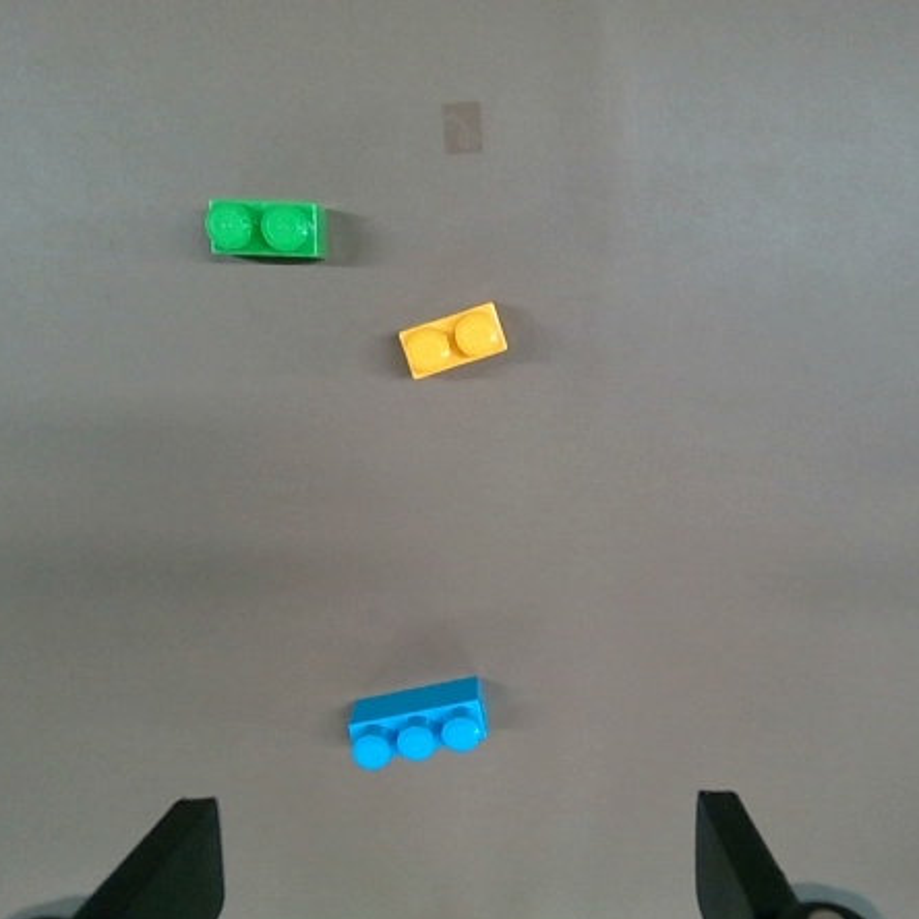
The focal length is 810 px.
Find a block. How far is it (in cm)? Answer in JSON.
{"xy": [417, 723], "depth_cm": 55.7}
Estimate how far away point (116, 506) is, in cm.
55.1
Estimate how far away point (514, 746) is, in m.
0.620
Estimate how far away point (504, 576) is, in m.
0.582
